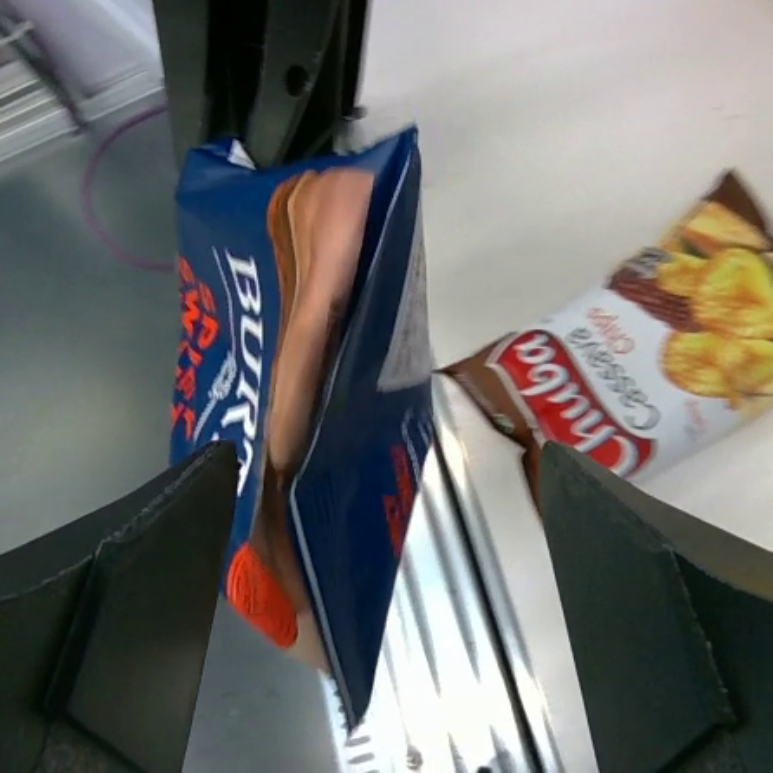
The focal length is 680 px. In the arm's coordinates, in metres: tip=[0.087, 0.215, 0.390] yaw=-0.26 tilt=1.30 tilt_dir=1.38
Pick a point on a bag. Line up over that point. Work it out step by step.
Bag: at (304, 366)
Spot straight below the gripper: (403, 472)
Error right in the image ≈ -0.012 m
Error up in the image ≈ 0.012 m
Image right, in the arm's axes = (cos(yaw), sin(yaw)) = (cos(-0.26), sin(-0.26)) = (0.966, -0.257)
Image up, in the arm's axes = (-sin(yaw), cos(yaw)) = (0.257, 0.966)
Move = error right × image right + error up × image up = -0.012 × (0.966, -0.257) + 0.012 × (0.257, 0.966) = (-0.009, 0.015) m
Target = tip + move = (0.087, 0.215) + (-0.009, 0.015) = (0.078, 0.230) m
Distance to move = √((-0.009)² + 0.015²) = 0.017 m
Lined up to begin with (within 0.02 m)? 0.017 < 0.02, so yes
